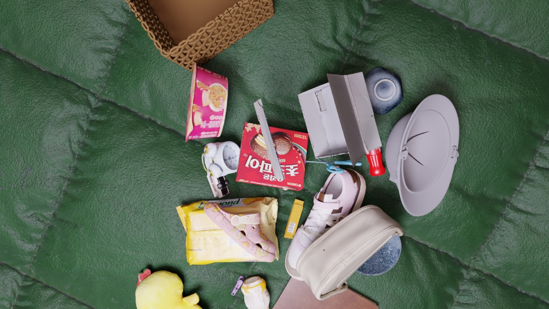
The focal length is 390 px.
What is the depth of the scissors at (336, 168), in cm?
91.1
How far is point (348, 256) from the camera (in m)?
0.791
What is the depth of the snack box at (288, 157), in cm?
92.0
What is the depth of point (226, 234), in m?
0.923
